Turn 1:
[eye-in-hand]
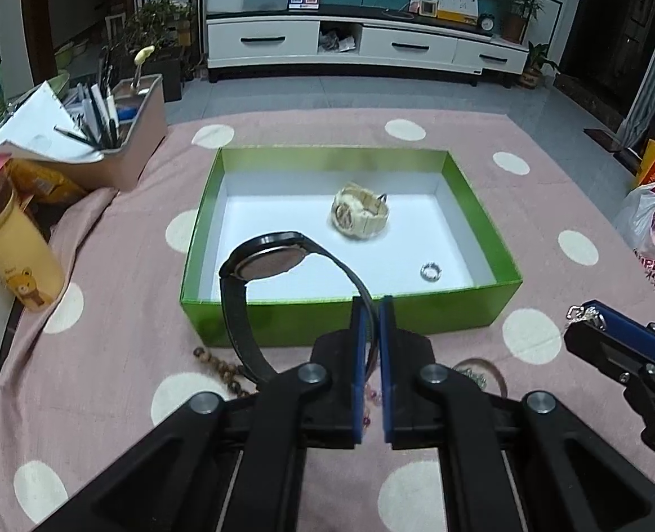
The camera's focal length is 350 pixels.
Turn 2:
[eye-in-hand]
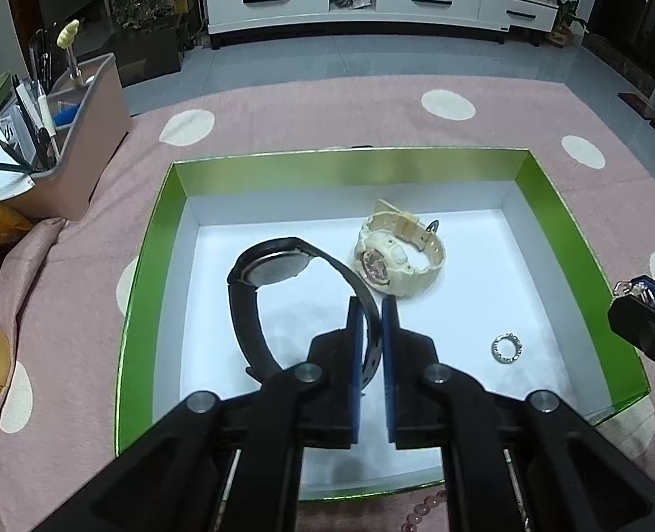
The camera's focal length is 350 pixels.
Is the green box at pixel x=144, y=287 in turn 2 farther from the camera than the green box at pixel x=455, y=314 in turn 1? nope
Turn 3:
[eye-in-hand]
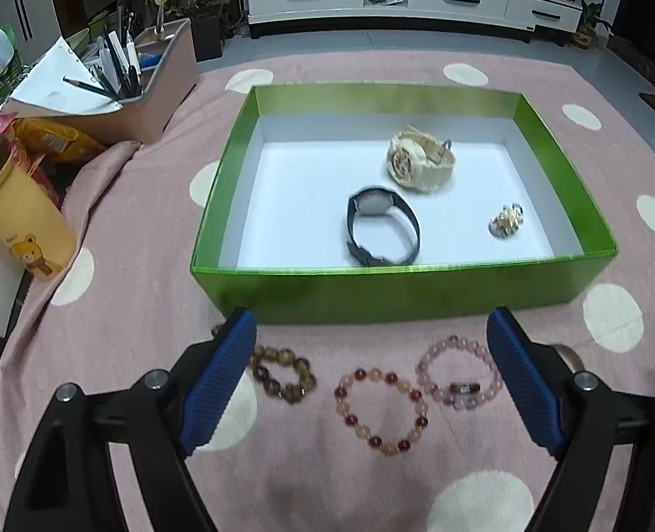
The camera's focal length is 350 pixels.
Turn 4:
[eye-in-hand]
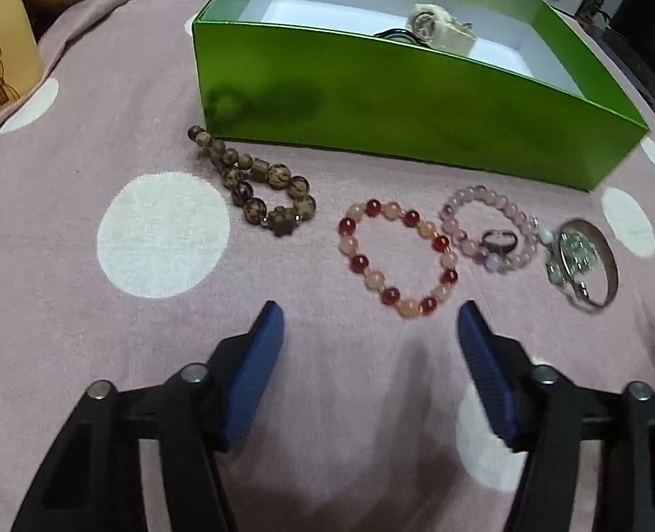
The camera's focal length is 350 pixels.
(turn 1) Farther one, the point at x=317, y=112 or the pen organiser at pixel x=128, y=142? the point at x=317, y=112
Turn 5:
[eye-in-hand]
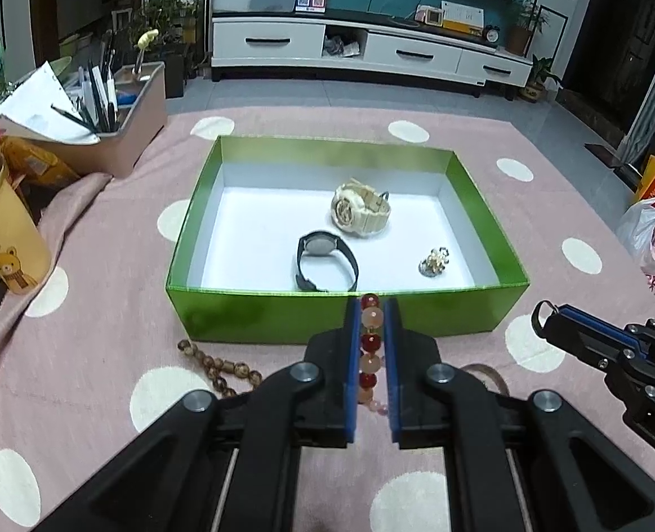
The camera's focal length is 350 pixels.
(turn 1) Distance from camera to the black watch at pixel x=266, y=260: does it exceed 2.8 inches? yep
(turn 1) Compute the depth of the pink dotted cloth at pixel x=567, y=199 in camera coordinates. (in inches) 18.1 inches
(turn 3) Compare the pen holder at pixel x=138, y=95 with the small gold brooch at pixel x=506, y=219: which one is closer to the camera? the small gold brooch
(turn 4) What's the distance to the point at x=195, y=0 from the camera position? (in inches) 9.8 inches
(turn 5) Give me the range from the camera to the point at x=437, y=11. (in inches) 64.8 inches
